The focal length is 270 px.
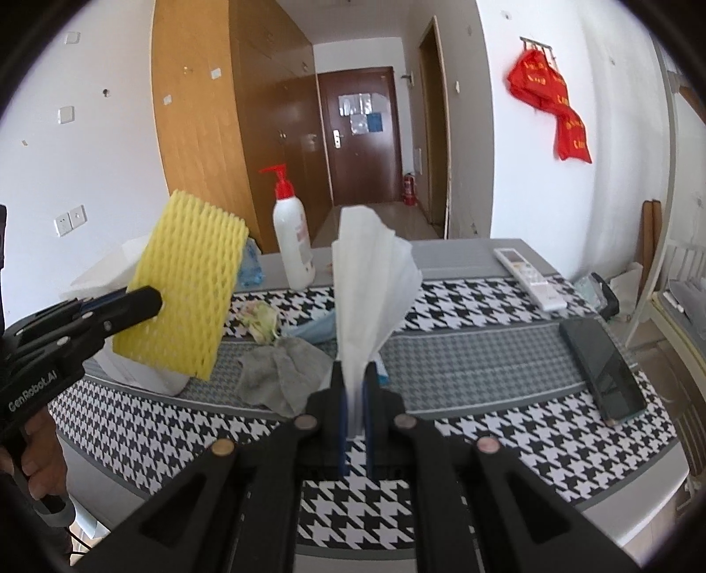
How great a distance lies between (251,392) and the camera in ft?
0.864

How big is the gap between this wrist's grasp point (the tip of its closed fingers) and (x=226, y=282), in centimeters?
10.4

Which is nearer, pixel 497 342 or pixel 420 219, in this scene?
pixel 497 342

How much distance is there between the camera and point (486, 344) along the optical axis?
285mm

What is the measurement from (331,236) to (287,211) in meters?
2.414

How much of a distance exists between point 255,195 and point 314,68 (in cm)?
283.9

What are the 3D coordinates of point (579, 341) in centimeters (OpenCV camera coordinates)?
(27.7, 5.1, 24.2)

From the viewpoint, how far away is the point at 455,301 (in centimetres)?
36.3

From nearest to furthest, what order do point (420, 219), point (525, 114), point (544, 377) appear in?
point (544, 377)
point (525, 114)
point (420, 219)

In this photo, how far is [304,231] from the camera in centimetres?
40.2

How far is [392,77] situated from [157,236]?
394.3 centimetres

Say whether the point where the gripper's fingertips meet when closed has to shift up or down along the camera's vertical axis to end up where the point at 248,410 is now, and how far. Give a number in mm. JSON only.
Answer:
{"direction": "down", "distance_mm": 77}

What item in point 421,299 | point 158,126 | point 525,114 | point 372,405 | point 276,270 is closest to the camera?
point 372,405

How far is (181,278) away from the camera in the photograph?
14.3 cm

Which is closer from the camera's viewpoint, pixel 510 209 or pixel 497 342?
pixel 497 342

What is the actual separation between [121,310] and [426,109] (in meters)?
2.830

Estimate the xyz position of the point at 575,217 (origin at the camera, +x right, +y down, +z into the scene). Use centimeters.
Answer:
(128.7, -47.8, 111.7)

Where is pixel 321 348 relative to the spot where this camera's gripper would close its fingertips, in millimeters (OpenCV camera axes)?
(-40, 21, 187)

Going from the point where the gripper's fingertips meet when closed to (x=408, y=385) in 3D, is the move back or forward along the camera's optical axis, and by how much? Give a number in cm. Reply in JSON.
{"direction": "forward", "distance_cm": 12.7}

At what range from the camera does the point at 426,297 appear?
38.0 centimetres

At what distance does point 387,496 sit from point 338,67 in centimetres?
411.8

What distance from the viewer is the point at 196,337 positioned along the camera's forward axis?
15.0 cm

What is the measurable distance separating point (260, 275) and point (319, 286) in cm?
12.3

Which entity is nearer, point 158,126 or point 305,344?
point 305,344

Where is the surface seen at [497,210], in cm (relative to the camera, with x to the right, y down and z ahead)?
(72.7, -45.6, 117.9)

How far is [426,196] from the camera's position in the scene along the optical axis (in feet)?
9.137

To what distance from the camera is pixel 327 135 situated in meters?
3.225
